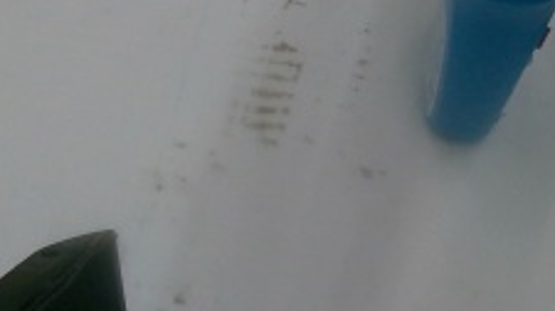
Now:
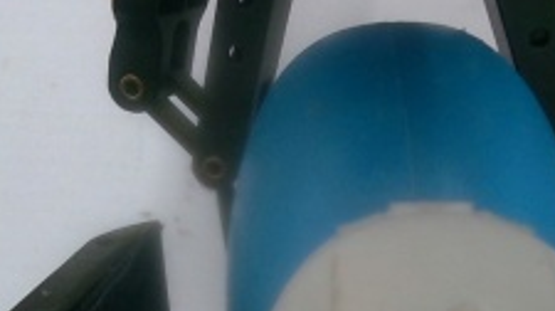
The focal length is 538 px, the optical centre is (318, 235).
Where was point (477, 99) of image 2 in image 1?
moved
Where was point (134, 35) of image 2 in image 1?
moved
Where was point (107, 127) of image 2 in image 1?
[153, 55]
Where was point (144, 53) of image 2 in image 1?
moved
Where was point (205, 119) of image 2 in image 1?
moved
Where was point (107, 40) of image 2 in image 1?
out of view
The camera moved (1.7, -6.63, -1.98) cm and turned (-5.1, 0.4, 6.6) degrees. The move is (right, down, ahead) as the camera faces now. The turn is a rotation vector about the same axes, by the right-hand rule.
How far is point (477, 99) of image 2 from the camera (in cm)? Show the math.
In image 1: it moved, so can't triangulate
Estimated depth: about 6.5 cm
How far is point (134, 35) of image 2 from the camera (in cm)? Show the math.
In image 1: it moved, so can't triangulate
Estimated depth: about 8.7 cm
